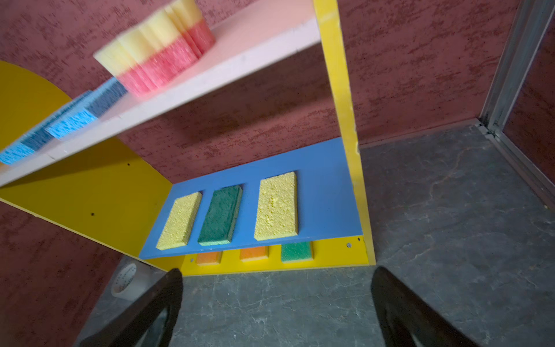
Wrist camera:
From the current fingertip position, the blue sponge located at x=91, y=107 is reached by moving 0.184 meters left, 0.050 meters up and 0.144 meters forward.
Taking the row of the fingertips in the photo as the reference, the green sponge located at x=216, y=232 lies above it.
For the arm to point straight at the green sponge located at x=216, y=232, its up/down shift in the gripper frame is 0.181 meters down.
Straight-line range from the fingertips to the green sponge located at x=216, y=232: 0.304 meters.
